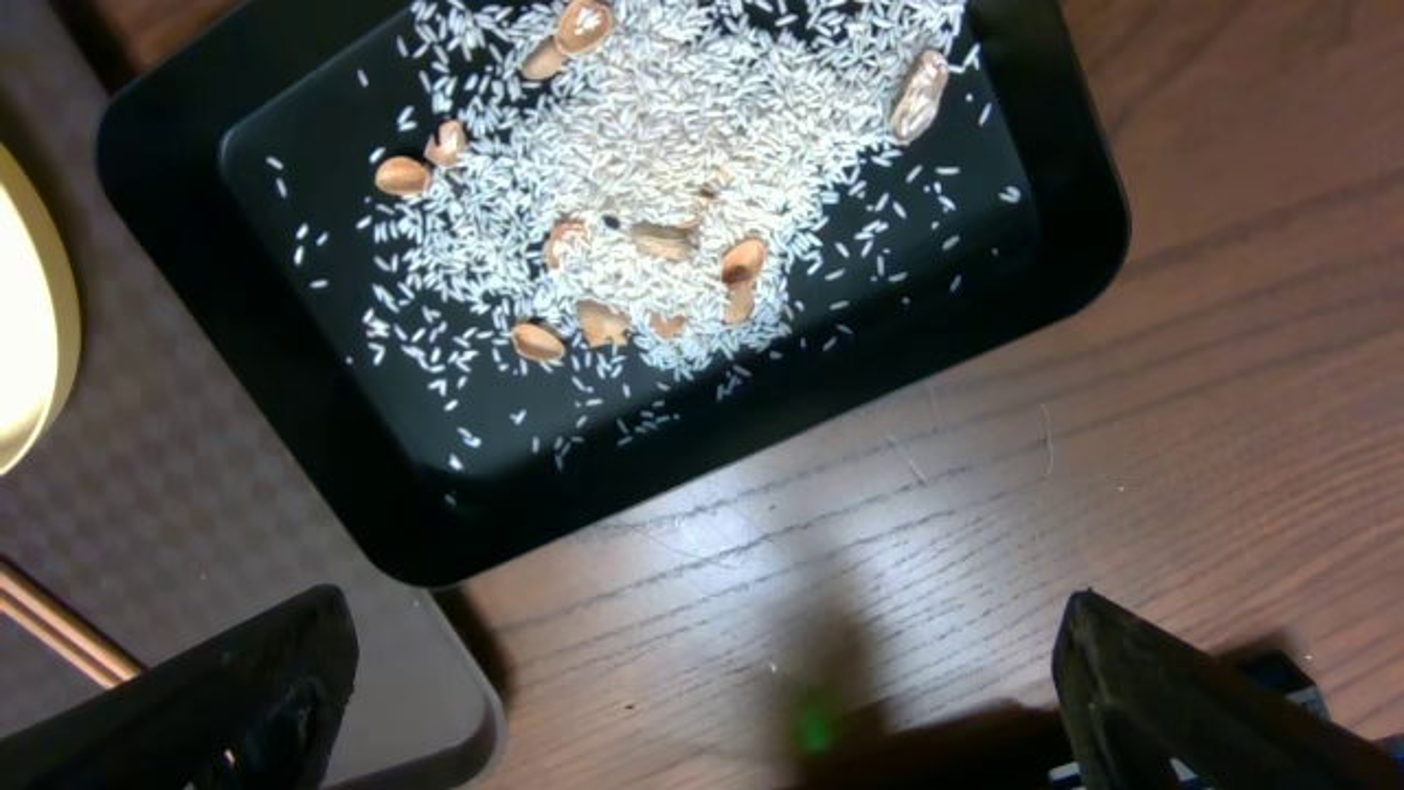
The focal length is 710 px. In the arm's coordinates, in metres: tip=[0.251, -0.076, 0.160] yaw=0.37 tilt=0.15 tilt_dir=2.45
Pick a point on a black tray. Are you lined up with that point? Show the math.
Black tray: at (242, 97)
Spot straight below the gripper: (732, 350)
Gap right in the image ~ -0.165 m
Gap up in the image ~ 0.086 m
Image right, in the arm's axes = (cos(yaw), sin(yaw)) = (cos(0.37), sin(0.37)) = (0.932, 0.362)
Image up, in the arm's axes = (-sin(yaw), cos(yaw)) = (-0.362, 0.932)
Move = gap right * image right + gap up * image up = -0.165 * (0.932, 0.362) + 0.086 * (-0.362, 0.932) = (-0.185, 0.020) m
Goal = tip + move = (0.251, -0.076) + (-0.185, 0.020) = (0.066, -0.056) m
Distance to move = sqrt((-0.185)**2 + 0.020**2) = 0.186 m
Lined up (within 0.02 m)? 0.186 >= 0.02, so no
